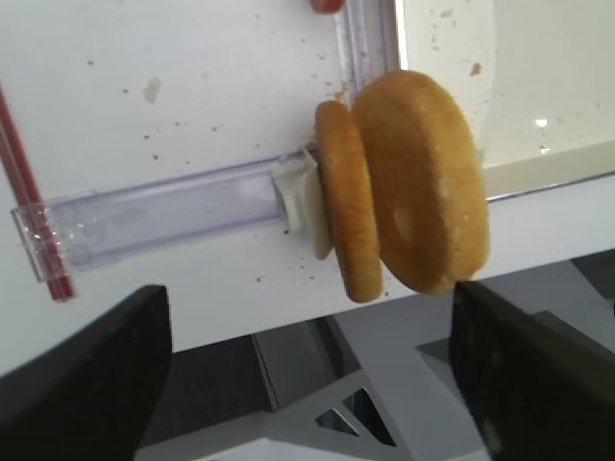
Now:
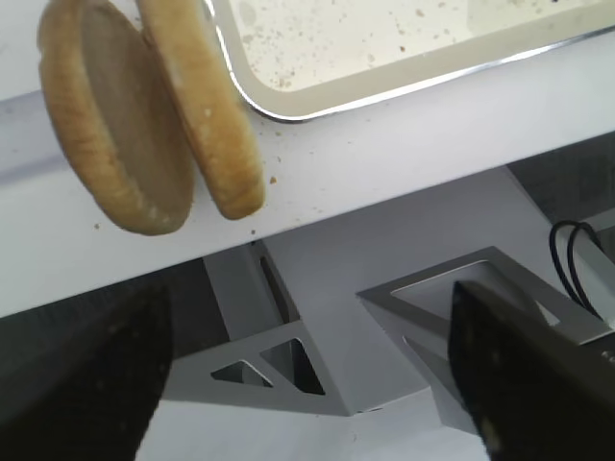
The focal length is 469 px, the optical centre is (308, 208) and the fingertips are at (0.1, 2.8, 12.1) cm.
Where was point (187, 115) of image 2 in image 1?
[445, 217]
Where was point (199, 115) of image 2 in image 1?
[458, 219]
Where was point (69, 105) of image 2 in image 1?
[355, 203]
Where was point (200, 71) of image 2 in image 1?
[467, 187]
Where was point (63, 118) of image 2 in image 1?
[350, 213]
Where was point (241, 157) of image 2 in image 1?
[479, 252]
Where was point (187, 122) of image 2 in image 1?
[443, 222]
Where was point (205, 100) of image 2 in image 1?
[465, 208]
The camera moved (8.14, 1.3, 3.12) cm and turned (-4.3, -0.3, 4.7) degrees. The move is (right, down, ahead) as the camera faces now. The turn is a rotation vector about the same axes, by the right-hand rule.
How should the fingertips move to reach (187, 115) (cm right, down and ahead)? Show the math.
Same point in image 1: (445, 217)
Lens distortion: small
Corrected for the turn = (445, 217) rotated by (4.3, 0.3, -4.7) degrees = (447, 170)
Shift in x = 447 − 187 = 260 px
Pixels from centre = 447 − 308 = 139 px
Depth = (focal length × move right − pixels from centre × move ahead) ÷ shift = (469 × 8.14 − 139 × 3.12) ÷ 260 = (3817.66 − 433.68) ÷ 260 = 3383.98 ÷ 260 = 13.0 cm
Right of the camera = (x − centre x) × depth ÷ focal length = (187 − 308) × 13.0 ÷ 469 = -3.4 cm
Down from the camera = (y − centre y) × depth ÷ focal length = (115 − 208) × 13.0 ÷ 469 = -2.6 cm
Offset = (right, down, depth) − fingertips = (-3.4, -2.6, 13.0) − (0.1, 2.8, 12.1) = (-3.5, -5.4, 0.9) cm
Between the fingers? no
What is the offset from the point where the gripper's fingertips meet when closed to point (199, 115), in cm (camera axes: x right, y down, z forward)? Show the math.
Same point in image 1: (458, 219)
Lens distortion: small
Corrected for the turn = (458, 219) rotated by (4.3, 0.3, -4.7) degrees = (460, 171)
Shift in x = 460 − 199 = 261 px
Pixels from centre = 460 − 308 = 152 px
Depth = (focal length × move right − pixels from centre × move ahead) ÷ shift = (469 × 8.14 − 152 × 3.12) ÷ 261 = (3817.66 − 474.24) ÷ 261 = 3343.42 ÷ 261 = 12.8 cm
Right of the camera = (x − centre x) × depth ÷ focal length = (199 − 308) × 12.8 ÷ 469 = -3.0 cm
Down from the camera = (y − centre y) × depth ÷ focal length = (115 − 208) × 12.8 ÷ 469 = -2.5 cm
Offset = (right, down, depth) − fingertips = (-3.0, -2.5, 12.8) − (0.1, 2.8, 12.1) = (-3.1, -5.3, 0.7) cm
Between the fingers? no
